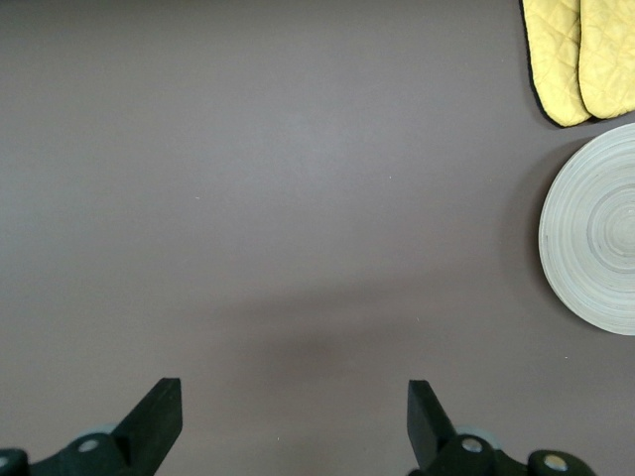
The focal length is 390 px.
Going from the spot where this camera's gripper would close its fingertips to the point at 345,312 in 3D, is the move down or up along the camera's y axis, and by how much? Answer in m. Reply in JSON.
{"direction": "down", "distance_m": 0.042}

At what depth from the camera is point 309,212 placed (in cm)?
54.9

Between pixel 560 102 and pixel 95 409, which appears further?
pixel 95 409

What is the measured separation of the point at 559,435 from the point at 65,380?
2.508ft

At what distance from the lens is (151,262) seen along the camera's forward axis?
0.564m

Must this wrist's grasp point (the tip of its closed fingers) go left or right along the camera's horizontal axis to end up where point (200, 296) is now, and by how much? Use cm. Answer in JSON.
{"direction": "left", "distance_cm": 16.7}

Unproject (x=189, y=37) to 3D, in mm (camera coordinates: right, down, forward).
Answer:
(-184, -288, 535)

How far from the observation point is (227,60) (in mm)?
538

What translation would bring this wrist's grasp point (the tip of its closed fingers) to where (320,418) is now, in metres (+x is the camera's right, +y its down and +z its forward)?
(0.011, 0.208, 0.422)

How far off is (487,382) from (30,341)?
0.696 metres

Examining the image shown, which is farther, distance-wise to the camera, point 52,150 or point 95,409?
point 95,409

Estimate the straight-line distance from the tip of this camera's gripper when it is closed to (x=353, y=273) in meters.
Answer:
0.405

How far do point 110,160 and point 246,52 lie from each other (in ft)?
0.816

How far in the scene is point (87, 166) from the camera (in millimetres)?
551

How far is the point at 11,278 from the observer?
1.857ft

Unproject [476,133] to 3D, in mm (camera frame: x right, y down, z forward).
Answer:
(224, -157, 550)

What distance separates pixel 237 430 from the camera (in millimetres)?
588

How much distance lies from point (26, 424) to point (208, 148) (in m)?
0.509

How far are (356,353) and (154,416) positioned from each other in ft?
1.560

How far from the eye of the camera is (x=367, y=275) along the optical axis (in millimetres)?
565

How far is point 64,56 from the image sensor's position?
53.7 centimetres

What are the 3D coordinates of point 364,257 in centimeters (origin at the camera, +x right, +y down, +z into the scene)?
(6.4, 2.2, 56.3)

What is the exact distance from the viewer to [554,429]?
0.591 m

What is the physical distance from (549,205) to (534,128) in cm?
11.4

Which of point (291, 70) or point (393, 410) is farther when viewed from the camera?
point (393, 410)
